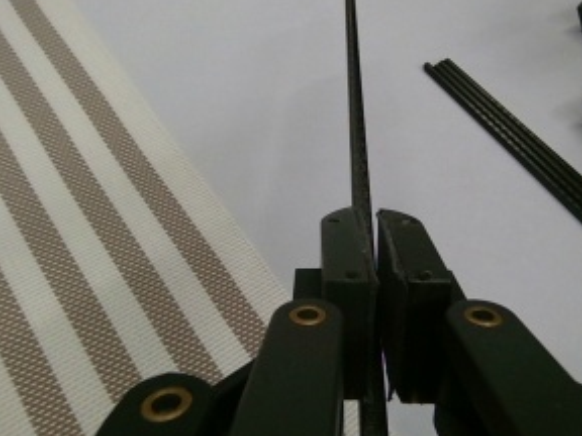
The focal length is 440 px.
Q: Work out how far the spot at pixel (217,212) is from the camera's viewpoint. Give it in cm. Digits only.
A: 19.2
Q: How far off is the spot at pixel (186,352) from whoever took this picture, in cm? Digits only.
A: 16.2
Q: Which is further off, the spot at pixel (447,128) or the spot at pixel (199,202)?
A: spot at pixel (447,128)
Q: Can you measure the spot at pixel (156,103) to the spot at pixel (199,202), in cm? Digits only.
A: 6.1
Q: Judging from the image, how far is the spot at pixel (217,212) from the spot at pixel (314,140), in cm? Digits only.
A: 6.2
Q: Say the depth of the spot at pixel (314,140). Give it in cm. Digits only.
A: 21.7
